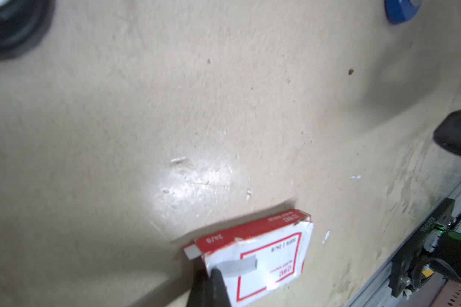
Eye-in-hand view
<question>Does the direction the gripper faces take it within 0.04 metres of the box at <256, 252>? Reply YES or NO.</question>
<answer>YES.</answer>
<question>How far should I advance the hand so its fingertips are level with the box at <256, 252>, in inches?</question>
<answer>Approx. 0.5 inches.</answer>
